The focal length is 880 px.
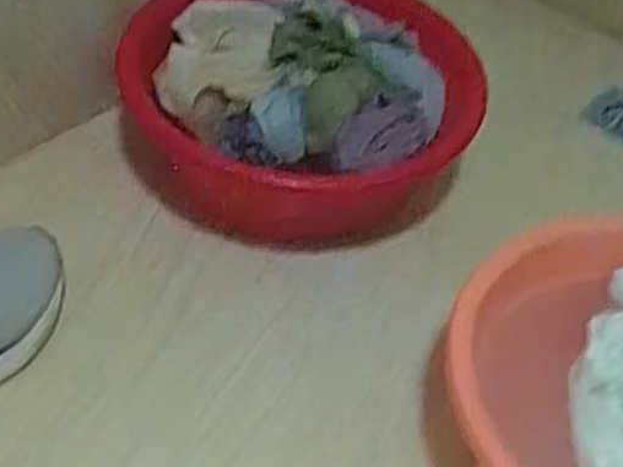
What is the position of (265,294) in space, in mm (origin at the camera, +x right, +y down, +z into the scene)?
(-45, 59, 848)

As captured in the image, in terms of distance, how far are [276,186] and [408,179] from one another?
0.133 metres

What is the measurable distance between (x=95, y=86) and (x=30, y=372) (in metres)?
0.312

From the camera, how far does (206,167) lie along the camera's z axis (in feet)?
2.738

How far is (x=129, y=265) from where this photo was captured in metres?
0.854

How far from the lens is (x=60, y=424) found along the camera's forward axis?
75.0 cm

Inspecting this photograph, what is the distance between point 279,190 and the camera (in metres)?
0.815

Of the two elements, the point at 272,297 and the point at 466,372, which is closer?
the point at 466,372

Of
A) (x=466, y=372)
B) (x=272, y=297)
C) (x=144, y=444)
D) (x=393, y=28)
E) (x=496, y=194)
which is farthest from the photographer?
(x=496, y=194)

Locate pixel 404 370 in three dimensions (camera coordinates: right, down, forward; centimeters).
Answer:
(8.4, 12.4, 79.9)

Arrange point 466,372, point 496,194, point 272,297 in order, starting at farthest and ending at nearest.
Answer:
point 496,194
point 272,297
point 466,372

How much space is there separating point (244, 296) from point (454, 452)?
24.7 centimetres

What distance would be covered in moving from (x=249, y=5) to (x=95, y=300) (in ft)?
1.212

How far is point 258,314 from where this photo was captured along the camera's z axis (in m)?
0.835

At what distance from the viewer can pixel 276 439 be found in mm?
763

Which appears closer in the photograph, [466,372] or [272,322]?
[466,372]

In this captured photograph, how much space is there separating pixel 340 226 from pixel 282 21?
0.225 meters

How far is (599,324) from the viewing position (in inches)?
28.87

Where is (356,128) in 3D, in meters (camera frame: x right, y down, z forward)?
(0.041, -0.097, 0.811)

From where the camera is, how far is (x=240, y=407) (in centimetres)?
78.2

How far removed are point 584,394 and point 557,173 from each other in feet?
1.528

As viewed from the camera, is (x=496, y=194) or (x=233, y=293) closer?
(x=233, y=293)
